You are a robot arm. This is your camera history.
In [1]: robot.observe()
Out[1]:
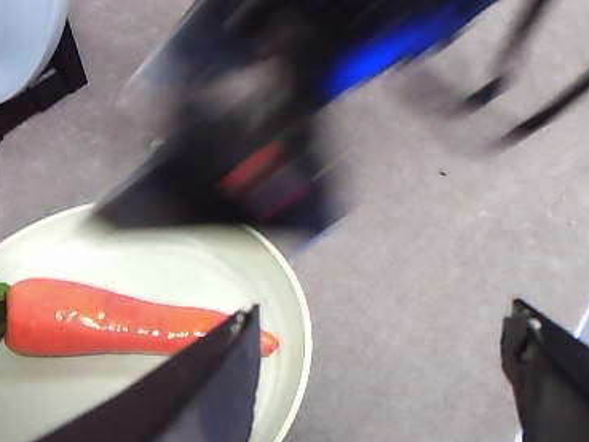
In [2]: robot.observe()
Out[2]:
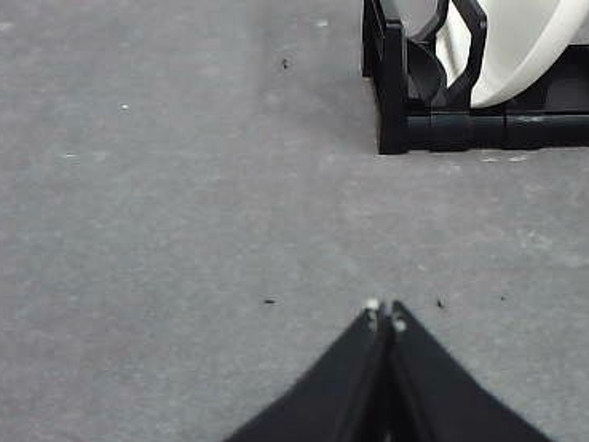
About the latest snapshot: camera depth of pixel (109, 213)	37.1 centimetres
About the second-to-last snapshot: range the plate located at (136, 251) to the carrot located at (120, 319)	5.2 centimetres
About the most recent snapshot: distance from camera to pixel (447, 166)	40.1 centimetres
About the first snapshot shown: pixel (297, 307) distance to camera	43.3 centimetres
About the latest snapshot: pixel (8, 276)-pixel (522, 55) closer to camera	pixel (8, 276)
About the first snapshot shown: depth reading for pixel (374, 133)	51.4 centimetres
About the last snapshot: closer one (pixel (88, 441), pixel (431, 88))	pixel (88, 441)
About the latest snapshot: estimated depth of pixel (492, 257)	33.6 centimetres
